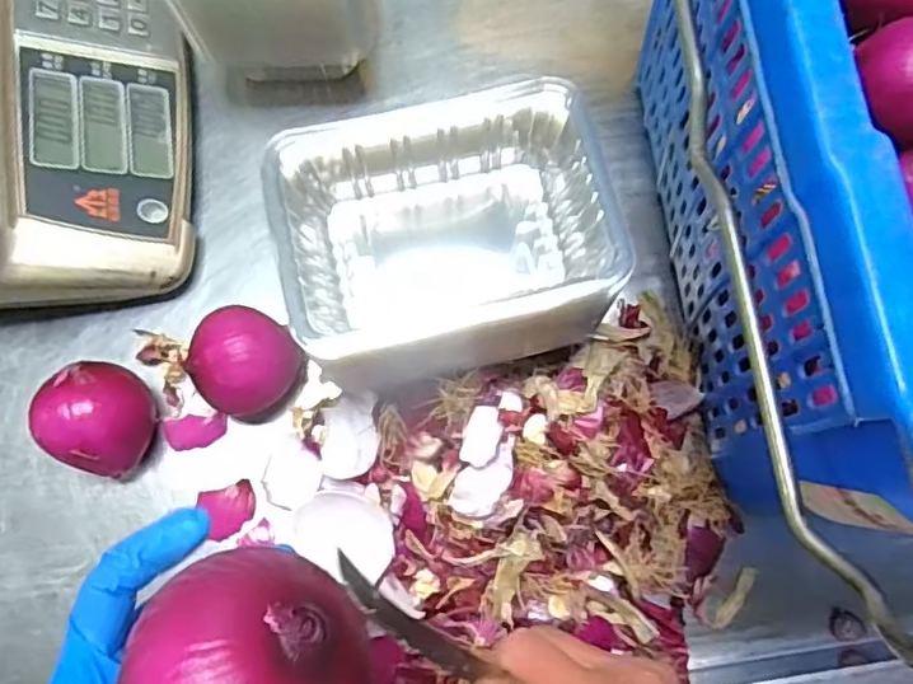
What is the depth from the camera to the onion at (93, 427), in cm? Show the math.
Opposite edges: (27, 419), (158, 419)
Real size across the view: about 8.4 cm
Size in the image = 158 - 27 = 131 px
Focal length: about 720 px
Distance = focal length * real size / size in the image = 720 * 8.4 / 131 = 46.2 cm
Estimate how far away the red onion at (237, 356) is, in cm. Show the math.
Opposite edges: (194, 331), (291, 395)
Real size across the view: about 7.7 cm
Size in the image = sqrt((291 - 194)^2 + (395 - 331)^2) = 116 px
Distance = focal length * real size / size in the image = 720 * 7.7 / 116 = 47.8 cm
